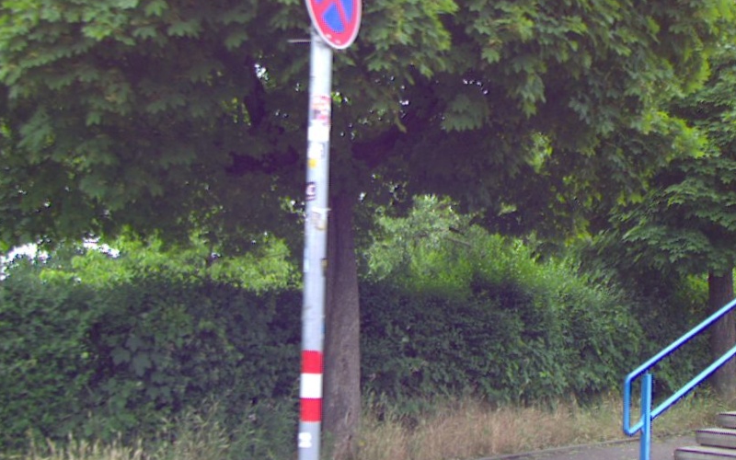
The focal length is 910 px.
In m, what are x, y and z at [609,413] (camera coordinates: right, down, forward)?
(2.93, 2.17, 11.20)

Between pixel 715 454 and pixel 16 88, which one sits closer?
pixel 16 88

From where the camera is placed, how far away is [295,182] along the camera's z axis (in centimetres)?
843

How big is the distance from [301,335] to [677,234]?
564 cm

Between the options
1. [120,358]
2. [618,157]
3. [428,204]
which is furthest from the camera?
[428,204]

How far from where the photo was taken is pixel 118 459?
6769 mm

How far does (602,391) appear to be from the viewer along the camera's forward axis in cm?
1292

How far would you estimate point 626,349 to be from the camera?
12952mm

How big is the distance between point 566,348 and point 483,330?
1.64 metres

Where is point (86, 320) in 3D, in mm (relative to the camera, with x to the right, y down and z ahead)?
(-2304, 707, 7304)

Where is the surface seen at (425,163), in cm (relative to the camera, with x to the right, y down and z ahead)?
(52, -58, 858)

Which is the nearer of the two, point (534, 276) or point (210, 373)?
point (210, 373)

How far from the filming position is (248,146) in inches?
314

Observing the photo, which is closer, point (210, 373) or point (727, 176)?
point (210, 373)

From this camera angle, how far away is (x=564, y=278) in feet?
41.9

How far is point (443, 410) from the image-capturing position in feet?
33.8

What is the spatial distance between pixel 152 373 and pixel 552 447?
4679mm

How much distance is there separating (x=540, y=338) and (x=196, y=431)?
17.5 ft

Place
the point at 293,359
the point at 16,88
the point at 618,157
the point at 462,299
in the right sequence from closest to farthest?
the point at 16,88 < the point at 293,359 < the point at 618,157 < the point at 462,299

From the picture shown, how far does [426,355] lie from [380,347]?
1.02m

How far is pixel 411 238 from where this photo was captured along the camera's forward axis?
51.3 ft

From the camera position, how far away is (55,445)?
23.6 ft

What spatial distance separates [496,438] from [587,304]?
3497 mm
